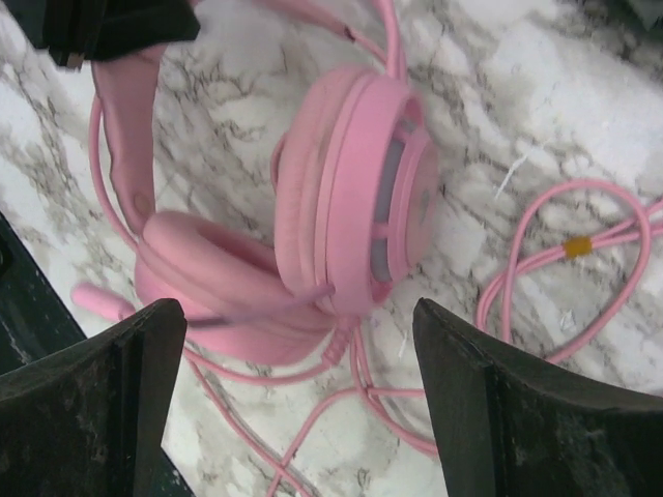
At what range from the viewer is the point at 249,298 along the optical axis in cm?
17.8

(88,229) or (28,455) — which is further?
(88,229)

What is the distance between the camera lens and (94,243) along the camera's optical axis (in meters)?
0.328

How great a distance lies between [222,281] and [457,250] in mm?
132

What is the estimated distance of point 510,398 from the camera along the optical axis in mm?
77

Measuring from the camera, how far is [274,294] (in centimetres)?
17.8

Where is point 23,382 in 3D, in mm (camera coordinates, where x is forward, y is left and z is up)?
(78, 56, -24)

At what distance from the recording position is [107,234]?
12.71 inches

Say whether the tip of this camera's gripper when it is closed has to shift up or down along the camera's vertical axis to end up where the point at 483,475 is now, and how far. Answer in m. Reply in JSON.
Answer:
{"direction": "down", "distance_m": 0.025}

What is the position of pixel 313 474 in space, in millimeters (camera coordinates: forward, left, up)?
(290, 12, -147)

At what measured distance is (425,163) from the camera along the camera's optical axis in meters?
0.174

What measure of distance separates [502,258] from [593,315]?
0.051 metres

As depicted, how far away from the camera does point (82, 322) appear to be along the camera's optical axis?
341 millimetres

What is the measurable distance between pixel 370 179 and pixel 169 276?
0.300 feet

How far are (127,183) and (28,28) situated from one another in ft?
0.269

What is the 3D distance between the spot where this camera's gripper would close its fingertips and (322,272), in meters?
0.021

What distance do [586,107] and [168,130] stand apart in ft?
0.803

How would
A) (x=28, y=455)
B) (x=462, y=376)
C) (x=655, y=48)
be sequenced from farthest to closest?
(x=655, y=48), (x=462, y=376), (x=28, y=455)

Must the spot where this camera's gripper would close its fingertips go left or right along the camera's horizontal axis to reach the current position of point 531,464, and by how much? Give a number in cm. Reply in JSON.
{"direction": "right", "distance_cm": 4.2}

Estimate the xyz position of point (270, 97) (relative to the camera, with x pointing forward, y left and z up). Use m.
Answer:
(0.271, 0.037, 0.091)

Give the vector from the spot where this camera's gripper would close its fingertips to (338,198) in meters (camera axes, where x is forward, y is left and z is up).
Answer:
(0.007, -0.014, 0.037)

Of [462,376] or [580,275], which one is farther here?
[580,275]

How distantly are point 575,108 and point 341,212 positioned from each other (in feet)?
0.471

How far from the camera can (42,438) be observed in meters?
0.071

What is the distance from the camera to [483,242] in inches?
9.52

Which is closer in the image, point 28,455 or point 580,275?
point 28,455

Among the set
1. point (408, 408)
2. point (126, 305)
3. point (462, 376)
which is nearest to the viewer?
point (462, 376)
